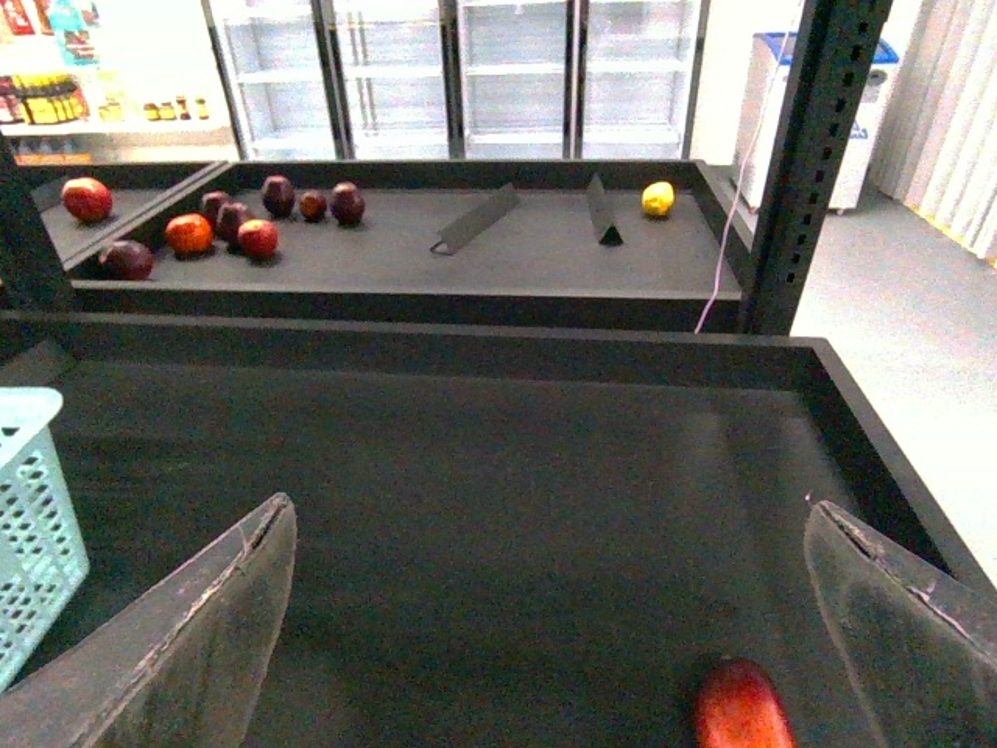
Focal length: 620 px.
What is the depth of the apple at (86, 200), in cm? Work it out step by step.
True span ≈ 10.1 cm
Edge pixels: (86, 178), (86, 222)
Span in the image = 222 − 178 = 44 px
Distance from the camera = focal length × true span ÷ span in the image = 620 × 10.1 ÷ 44 = 142.3 cm
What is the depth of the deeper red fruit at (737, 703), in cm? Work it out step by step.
True span ≈ 5.7 cm
Edge pixels: (697, 703), (781, 703)
Span in the image = 781 − 697 = 84 px
Distance from the camera = focal length × true span ÷ span in the image = 620 × 5.7 ÷ 84 = 42.1 cm
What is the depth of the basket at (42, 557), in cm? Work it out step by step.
True span ≈ 20.7 cm
Edge pixels: (44, 388), (44, 633)
Span in the image = 633 − 388 = 245 px
Distance from the camera = focal length × true span ÷ span in the image = 620 × 20.7 ÷ 245 = 52.4 cm
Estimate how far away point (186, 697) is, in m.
0.070
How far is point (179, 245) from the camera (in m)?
1.244
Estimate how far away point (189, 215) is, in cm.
125.7
